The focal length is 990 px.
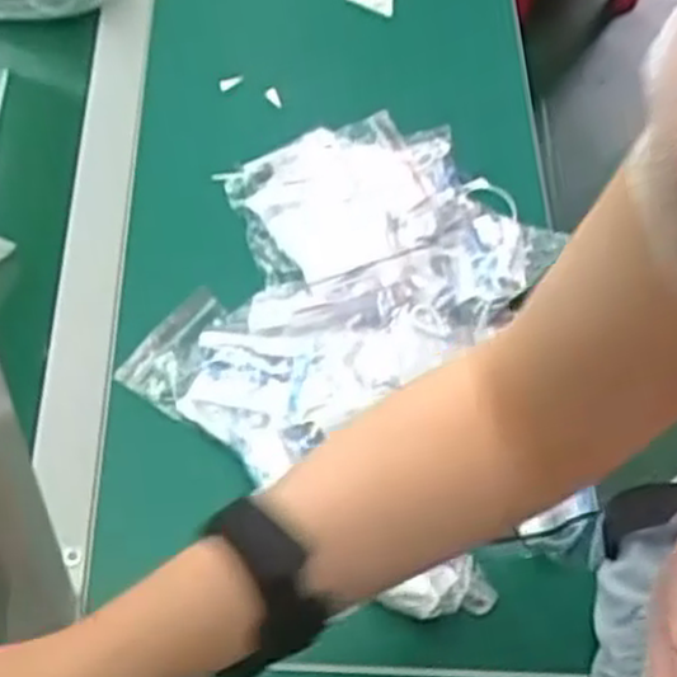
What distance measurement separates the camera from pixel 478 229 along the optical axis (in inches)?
28.36

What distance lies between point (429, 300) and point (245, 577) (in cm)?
31.8

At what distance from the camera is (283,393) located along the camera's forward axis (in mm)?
597

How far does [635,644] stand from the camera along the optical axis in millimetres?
446

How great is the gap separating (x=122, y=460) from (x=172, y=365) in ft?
0.230

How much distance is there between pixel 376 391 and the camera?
0.602 metres

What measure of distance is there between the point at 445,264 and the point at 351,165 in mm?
104

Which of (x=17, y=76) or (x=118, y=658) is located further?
(x=17, y=76)

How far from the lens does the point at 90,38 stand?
2.938 feet

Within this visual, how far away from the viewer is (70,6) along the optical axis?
0.827m

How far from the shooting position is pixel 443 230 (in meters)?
0.705

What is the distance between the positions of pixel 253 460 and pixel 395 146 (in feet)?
0.878

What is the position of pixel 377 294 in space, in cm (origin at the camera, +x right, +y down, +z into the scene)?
(2.3, -2.6, 63.7)

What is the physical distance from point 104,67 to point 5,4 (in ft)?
0.462

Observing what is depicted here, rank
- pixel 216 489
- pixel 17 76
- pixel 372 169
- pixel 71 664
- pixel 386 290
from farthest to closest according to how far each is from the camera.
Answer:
pixel 17 76
pixel 372 169
pixel 386 290
pixel 216 489
pixel 71 664

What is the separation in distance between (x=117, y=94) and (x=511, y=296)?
19.49 inches

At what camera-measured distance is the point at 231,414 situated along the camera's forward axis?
23.48 inches

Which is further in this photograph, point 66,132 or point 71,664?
point 66,132

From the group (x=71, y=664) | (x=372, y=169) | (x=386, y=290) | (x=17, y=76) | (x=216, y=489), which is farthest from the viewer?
(x=17, y=76)

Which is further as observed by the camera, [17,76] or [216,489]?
[17,76]

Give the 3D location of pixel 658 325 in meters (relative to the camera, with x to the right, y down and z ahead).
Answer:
(0.100, -0.002, 0.332)

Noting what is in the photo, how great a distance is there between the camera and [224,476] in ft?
1.903

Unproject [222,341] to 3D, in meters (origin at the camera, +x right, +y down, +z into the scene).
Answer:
(-0.073, 0.002, 0.621)
